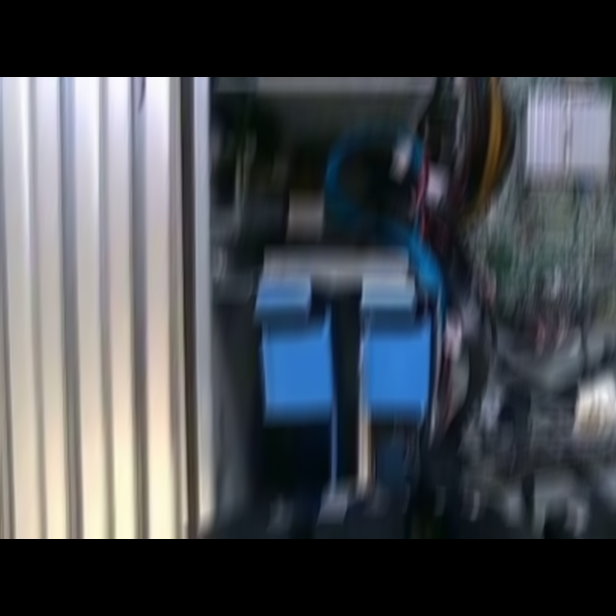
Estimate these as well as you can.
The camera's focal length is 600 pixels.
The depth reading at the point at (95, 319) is 349mm.
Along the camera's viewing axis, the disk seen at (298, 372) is 186mm out.
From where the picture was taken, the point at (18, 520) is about 367mm away.
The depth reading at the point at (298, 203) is 230mm.
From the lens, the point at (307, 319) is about 186mm away.
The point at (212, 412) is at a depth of 181mm.
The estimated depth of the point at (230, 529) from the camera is 109mm.
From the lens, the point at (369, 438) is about 194mm away.
